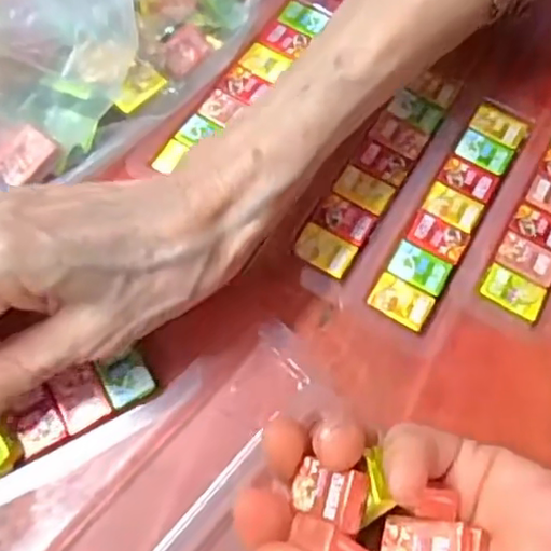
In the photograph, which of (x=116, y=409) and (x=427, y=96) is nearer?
(x=116, y=409)

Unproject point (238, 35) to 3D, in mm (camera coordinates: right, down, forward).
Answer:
(-19, -122, 332)

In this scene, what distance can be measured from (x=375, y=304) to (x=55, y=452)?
13.2 cm

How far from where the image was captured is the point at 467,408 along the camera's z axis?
10.94 inches

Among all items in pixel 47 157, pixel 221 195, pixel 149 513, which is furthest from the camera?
pixel 47 157

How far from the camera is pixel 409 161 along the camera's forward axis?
12.12 inches

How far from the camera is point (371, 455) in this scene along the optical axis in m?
0.21

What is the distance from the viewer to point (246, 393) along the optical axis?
284 millimetres

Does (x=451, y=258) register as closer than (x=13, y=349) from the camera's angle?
No

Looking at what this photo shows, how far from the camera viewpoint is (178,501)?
0.894 ft

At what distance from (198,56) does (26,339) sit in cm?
15.0

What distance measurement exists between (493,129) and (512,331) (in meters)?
0.10

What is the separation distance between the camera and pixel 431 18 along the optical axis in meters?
0.25

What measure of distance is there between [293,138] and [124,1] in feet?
0.38

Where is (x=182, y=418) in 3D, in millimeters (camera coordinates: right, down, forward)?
(-34, 53, 281)

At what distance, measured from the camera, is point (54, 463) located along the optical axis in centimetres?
27.6

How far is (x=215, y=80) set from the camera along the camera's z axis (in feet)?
1.07

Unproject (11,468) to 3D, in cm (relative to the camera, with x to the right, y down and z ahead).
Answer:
(-9.2, 6.6, 27.1)

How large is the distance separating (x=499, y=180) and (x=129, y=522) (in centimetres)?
20.4

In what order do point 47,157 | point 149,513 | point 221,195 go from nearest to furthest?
1. point 221,195
2. point 149,513
3. point 47,157

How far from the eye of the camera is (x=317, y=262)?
29.3cm

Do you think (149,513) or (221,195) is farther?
(149,513)

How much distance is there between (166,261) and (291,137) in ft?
0.20
